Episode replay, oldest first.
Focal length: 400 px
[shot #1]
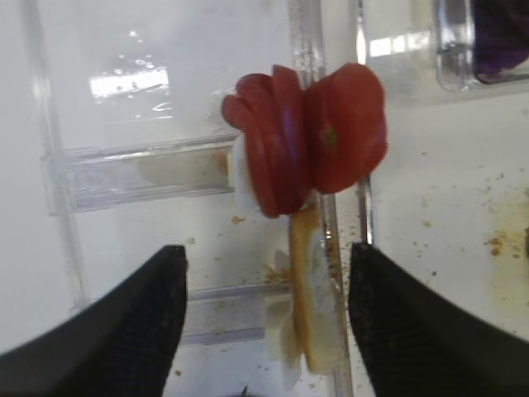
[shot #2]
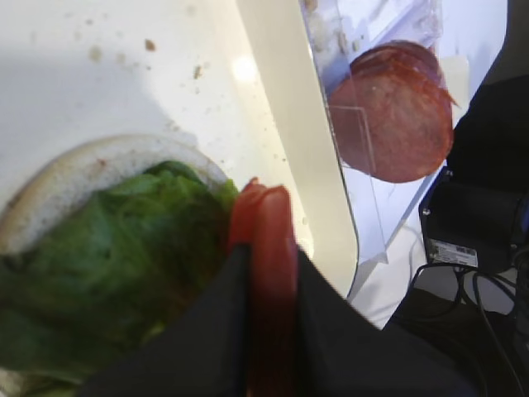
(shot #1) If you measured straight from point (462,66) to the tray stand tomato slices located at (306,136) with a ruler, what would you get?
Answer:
8.3 cm
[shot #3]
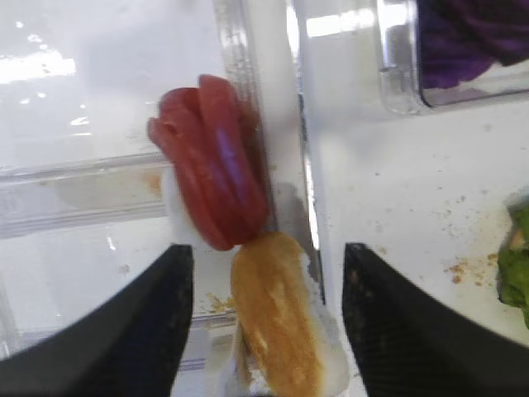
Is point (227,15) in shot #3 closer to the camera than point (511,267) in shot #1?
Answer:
yes
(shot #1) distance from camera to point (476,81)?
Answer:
20.0 cm
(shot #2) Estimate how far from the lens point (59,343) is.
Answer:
10.3 cm
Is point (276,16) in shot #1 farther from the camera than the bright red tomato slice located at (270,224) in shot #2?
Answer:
yes
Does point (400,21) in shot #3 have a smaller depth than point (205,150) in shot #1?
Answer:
yes
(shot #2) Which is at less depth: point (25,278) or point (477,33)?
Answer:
point (25,278)
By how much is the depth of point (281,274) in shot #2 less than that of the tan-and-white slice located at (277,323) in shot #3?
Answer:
9.9 cm
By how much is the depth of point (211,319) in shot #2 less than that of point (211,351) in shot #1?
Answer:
20.6 cm
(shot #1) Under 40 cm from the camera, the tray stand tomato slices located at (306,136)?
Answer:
yes
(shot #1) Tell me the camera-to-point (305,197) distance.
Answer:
21.7 cm
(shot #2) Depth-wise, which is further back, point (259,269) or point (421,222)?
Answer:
point (421,222)
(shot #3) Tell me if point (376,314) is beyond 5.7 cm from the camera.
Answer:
yes
